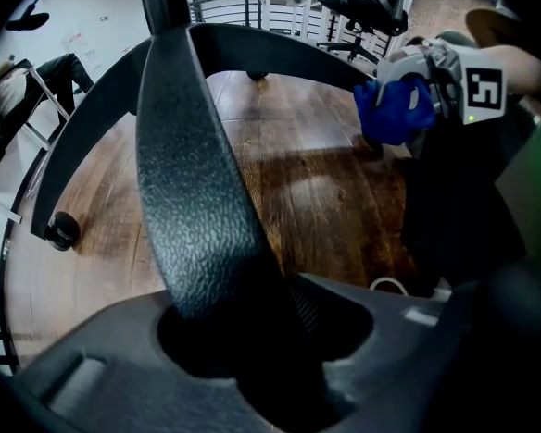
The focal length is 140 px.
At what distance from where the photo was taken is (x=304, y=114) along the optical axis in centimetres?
24.2

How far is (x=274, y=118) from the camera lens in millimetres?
230

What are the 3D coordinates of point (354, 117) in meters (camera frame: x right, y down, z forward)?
(0.198, -0.226, 0.254)

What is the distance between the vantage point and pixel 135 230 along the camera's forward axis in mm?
142

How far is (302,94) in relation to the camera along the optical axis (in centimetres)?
27.8

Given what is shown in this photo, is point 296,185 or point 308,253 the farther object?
point 296,185

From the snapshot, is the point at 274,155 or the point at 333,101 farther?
the point at 333,101

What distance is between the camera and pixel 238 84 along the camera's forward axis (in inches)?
11.51

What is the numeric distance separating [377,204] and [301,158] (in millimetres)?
131

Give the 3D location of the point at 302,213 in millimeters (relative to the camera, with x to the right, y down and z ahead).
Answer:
(38, -4, 165)

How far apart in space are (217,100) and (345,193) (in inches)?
13.54

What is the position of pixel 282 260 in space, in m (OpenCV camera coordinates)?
(0.012, 0.047, 0.145)

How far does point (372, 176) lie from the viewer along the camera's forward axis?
0.193 m

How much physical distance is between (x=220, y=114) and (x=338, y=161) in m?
0.244

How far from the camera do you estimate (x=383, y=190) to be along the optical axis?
185mm

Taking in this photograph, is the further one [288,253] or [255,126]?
[255,126]

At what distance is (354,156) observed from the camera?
0.205 metres

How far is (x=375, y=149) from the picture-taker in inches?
8.63

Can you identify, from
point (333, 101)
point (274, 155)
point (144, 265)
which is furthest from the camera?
point (333, 101)

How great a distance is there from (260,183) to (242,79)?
1.342ft

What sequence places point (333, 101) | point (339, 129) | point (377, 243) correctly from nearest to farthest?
point (377, 243), point (339, 129), point (333, 101)

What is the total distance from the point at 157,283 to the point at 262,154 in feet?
0.720

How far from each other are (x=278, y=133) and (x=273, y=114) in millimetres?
66
